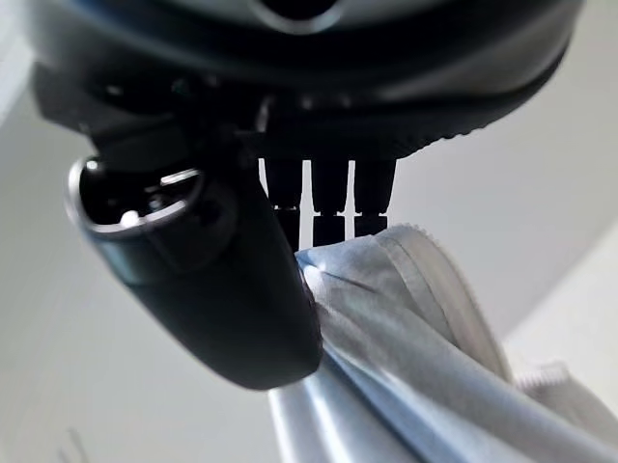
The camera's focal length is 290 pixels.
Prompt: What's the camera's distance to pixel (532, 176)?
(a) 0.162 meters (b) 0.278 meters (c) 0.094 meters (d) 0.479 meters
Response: d

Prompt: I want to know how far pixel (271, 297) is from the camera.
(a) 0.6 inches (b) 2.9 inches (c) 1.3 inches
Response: b

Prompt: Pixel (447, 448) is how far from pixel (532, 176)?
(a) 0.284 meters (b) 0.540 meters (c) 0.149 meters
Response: b

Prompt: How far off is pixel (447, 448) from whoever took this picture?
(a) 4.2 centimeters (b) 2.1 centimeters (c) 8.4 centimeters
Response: c

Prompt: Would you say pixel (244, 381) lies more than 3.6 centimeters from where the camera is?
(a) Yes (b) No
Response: a

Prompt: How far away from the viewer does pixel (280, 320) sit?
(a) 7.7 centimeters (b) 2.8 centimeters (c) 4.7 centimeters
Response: a

